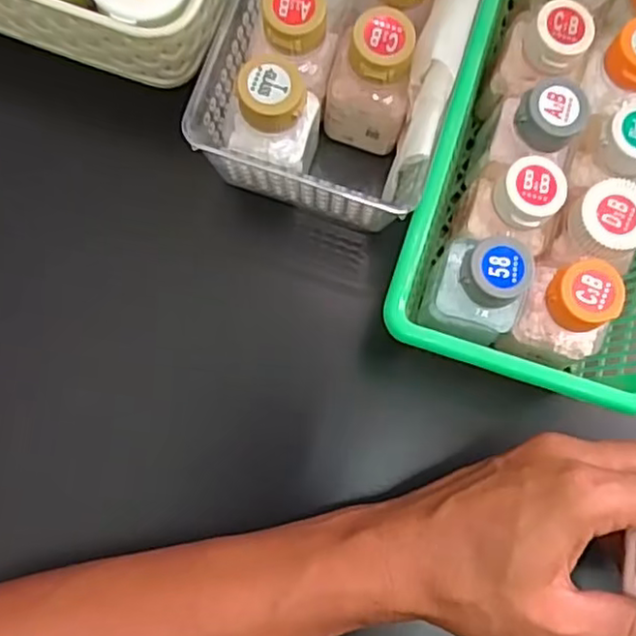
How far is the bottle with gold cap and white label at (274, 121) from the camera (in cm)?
31.1
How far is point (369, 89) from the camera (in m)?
0.303
